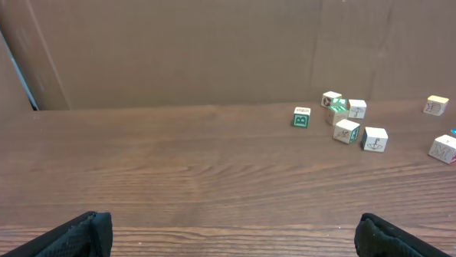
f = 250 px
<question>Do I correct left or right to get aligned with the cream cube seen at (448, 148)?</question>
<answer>It's right for the cream cube seen at (448, 148).</answer>
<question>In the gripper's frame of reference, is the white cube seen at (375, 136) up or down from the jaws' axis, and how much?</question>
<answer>The gripper should go 3.9 in down.</answer>
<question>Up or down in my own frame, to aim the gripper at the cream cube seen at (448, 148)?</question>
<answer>It's down in the gripper's frame.</answer>
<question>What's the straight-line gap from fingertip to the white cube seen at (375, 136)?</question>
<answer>Looks like 15.2 in.</answer>
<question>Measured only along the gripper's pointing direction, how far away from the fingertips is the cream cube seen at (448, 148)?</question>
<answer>That'd be 10.0 in.</answer>
